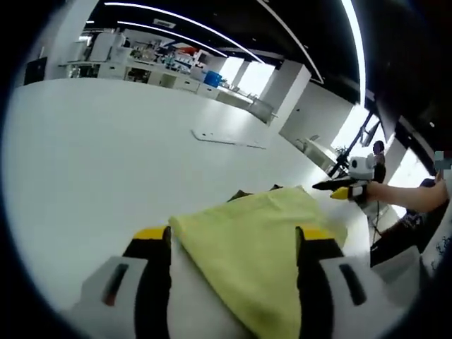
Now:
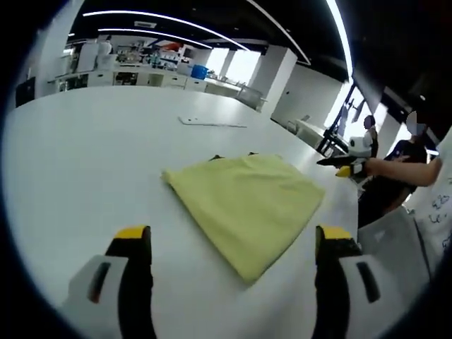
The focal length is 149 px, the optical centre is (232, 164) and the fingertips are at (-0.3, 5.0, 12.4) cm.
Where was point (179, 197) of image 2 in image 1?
[186, 251]
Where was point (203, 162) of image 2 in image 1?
[221, 202]
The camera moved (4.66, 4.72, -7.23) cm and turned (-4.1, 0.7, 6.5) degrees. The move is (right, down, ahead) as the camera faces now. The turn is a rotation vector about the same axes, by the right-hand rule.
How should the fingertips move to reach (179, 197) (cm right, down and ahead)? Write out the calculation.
In image 1: (186, 251)
Lens distortion: too large to triangulate
Depth by eye ≈ 20.7 cm
Right of the camera ≈ -7.9 cm
Down from the camera ≈ 4.8 cm
From the fingertips = (right, down, depth) − fingertips = (-7.9, 4.8, 20.7) − (-0.3, 5.0, 12.4) = (-7.6, -0.2, 8.3) cm
Between the fingers? no
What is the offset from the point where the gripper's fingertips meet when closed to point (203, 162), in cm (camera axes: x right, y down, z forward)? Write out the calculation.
In image 1: (221, 202)
Lens distortion: small
With the camera's turn undone = (221, 202) rotated by (4.1, -0.7, -6.5) degrees = (223, 192)
Disparity in y = 192 − 162 = 30 px
Pixels from centre = 192 − 164 = 28 px
Depth = (focal length × move down − pixels from centre × move ahead) ÷ disparity = (149 × 4.72 − 28 × (-7.23)) ÷ 30 = (703.28 − (-202.44)) ÷ 30 = 905.72 ÷ 30 = 30.2 cm
Right of the camera ≈ -6.1 cm
Down from the camera ≈ -0.6 cm
From the fingertips = (right, down, depth) − fingertips = (-6.1, -0.6, 30.2) − (-0.3, 5.0, 12.4) = (-5.8, -5.6, 17.8) cm
Between the fingers? no
